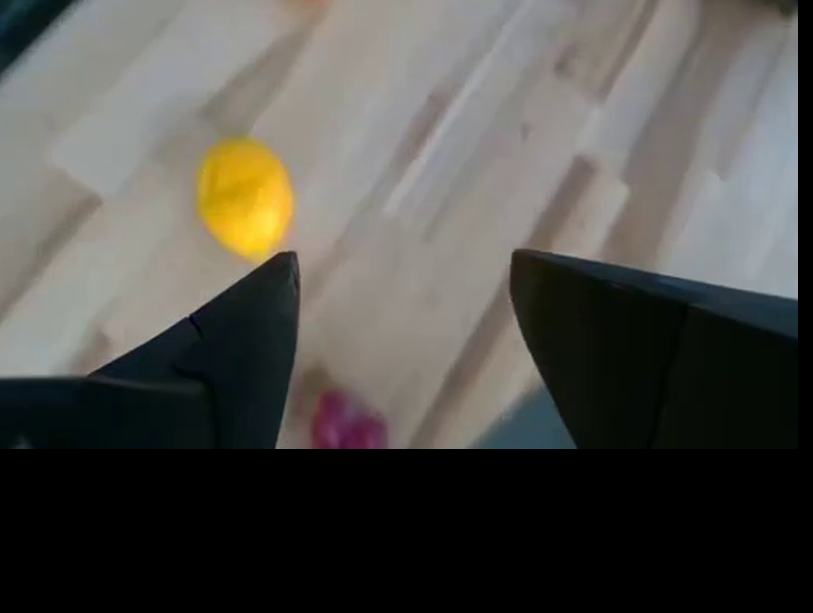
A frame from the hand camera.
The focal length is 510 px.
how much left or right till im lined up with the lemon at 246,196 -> left by 2.7 in
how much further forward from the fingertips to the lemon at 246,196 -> around 5.6 in
